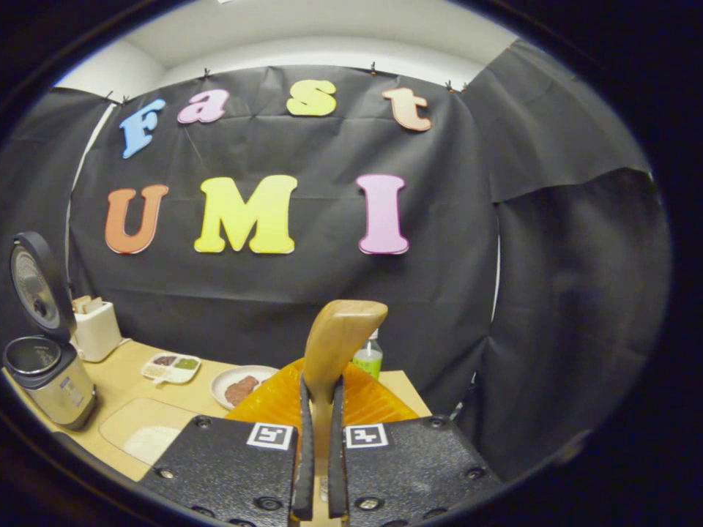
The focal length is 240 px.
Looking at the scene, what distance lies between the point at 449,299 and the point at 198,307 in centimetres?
84.3

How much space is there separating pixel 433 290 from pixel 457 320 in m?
0.15

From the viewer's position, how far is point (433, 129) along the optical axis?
741 millimetres

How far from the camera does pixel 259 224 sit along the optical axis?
69.7cm

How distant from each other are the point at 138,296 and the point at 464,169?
131.7cm

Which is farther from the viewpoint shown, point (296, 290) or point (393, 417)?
point (296, 290)

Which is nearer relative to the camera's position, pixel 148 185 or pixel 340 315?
pixel 340 315

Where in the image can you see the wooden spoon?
(336, 344)

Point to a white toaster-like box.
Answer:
(95, 328)

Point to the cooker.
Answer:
(49, 375)

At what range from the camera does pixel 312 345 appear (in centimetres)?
9.7

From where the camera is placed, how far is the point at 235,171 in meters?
0.68

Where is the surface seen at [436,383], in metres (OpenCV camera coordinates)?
(0.350, 0.519, 0.758)

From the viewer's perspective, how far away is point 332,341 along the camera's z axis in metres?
0.09

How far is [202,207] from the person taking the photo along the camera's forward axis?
657 millimetres

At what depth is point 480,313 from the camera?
0.74m

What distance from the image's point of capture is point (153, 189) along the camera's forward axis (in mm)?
593

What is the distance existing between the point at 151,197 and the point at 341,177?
70.4cm

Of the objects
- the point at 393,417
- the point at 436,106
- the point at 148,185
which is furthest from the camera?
the point at 436,106

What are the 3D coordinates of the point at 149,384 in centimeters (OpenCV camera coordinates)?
(-47.3, 33.8, 33.0)
